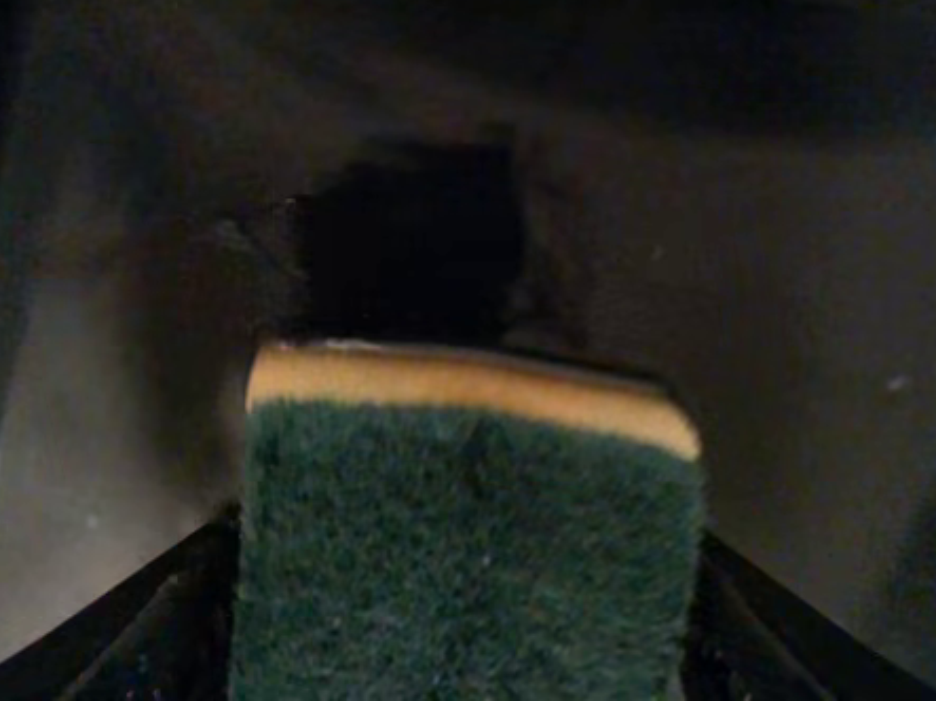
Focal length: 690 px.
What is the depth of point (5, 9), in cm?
8.9
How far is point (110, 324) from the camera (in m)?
0.096
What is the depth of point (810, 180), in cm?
9.9
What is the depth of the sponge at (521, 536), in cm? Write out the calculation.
True size ≈ 5.4 cm
Edge pixels: (244, 519), (695, 548)
Size in pixels = sqrt((695 - 244)^2 + (548 - 519)^2) = 452 px
Distance = focal length * true size / size in pixels = 690 * 5.4 / 452 = 8.2 cm
